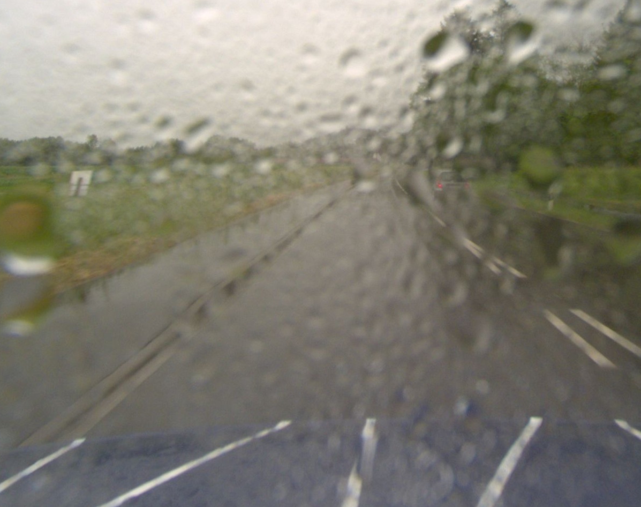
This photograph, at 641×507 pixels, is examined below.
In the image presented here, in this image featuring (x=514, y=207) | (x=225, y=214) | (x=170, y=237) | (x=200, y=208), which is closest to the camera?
(x=170, y=237)

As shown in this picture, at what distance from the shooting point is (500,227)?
1235 centimetres

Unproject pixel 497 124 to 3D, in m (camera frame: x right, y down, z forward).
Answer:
(17.21, -12.34, 44.19)

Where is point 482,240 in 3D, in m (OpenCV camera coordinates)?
(3.55, -0.30, 10.32)

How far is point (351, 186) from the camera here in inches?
1370

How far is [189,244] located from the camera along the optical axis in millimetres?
10493

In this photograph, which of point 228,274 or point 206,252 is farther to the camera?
point 206,252

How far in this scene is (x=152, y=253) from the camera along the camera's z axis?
30.8 feet

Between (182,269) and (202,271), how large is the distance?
438mm

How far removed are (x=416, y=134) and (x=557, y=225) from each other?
46.9 m

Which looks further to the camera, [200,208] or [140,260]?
[200,208]

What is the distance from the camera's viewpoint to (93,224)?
32.1 ft

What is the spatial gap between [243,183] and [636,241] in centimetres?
1376

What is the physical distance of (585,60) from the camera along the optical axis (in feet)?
125

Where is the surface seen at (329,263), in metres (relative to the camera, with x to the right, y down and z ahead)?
(0.21, 0.14, 8.74)

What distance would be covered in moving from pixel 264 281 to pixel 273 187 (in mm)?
16816

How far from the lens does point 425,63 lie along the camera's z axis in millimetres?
59160

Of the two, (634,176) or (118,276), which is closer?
(118,276)

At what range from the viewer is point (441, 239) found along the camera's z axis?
10.5 m

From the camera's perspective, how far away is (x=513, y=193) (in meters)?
21.5

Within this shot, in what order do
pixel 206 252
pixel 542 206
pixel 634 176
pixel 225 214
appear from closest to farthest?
pixel 206 252 < pixel 225 214 < pixel 542 206 < pixel 634 176

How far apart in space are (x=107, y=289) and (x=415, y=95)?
156ft

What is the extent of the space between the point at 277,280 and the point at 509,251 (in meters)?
4.49
